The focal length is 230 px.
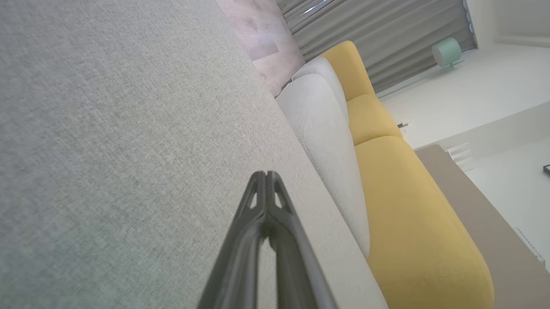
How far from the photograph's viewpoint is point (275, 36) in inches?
91.50

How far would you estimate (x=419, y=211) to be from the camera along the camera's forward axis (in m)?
0.934

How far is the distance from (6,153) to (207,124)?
0.446 feet

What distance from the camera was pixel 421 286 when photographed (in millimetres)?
729

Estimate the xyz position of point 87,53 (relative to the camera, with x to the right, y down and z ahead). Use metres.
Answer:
(-0.120, -0.065, 0.140)

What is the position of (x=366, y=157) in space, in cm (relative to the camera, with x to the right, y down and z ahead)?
(58.0, 1.7, 149.9)

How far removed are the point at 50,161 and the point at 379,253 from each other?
3.177 ft

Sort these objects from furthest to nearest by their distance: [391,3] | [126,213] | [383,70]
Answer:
[383,70]
[391,3]
[126,213]

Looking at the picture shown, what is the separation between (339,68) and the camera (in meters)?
2.607

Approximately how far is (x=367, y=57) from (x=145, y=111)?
3.651 metres

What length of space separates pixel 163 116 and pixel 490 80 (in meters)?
2.918

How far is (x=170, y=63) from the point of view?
7.97 inches

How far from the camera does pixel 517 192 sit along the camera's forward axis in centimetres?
139.1

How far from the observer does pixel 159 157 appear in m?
0.157

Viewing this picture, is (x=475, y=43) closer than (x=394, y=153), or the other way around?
(x=394, y=153)

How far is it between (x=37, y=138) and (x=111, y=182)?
0.129 feet

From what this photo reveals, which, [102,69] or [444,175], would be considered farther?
[444,175]

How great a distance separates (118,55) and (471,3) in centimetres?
398.5

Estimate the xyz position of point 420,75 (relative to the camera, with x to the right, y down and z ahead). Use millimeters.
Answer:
(1955, -1061, 3167)

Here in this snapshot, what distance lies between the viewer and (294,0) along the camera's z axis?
315.5 centimetres

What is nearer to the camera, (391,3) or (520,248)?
(520,248)

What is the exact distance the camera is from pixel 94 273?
0.105 m

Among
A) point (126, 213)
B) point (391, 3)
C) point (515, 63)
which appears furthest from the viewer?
point (391, 3)
